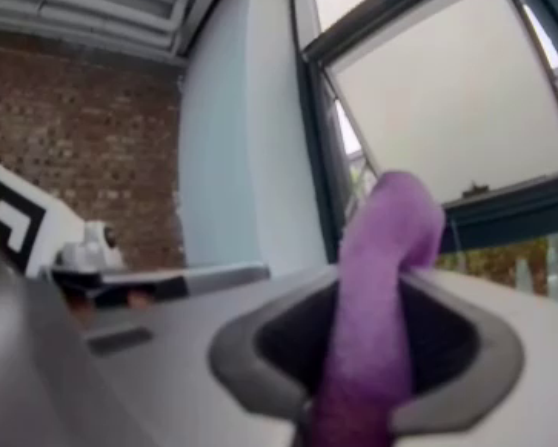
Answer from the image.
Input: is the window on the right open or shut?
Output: it's tilted open.
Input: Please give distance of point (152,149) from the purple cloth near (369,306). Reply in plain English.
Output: The Euclidean distance from point (152,149) to the purple cloth near (369,306) measures 164.5cm.
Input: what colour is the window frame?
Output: the window frame is a dark blue-grey.
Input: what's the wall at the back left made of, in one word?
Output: brick
